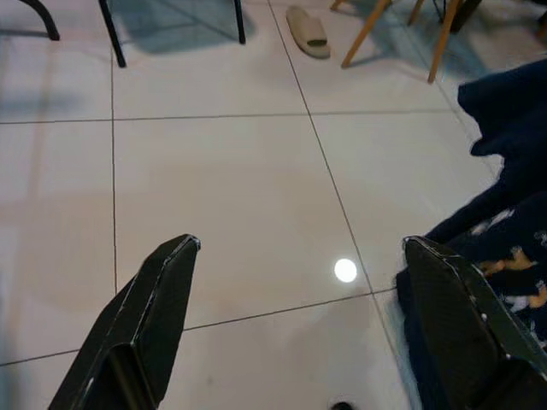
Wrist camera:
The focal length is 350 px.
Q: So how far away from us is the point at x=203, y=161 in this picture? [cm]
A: 84.2 cm.
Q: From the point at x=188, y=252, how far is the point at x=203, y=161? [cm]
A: 76.8 cm.
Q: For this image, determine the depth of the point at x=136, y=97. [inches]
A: 34.9 in.
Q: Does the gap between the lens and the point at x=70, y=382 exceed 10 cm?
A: No.
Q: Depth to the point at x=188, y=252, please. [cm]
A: 9.8 cm.
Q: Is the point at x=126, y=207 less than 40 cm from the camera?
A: No.
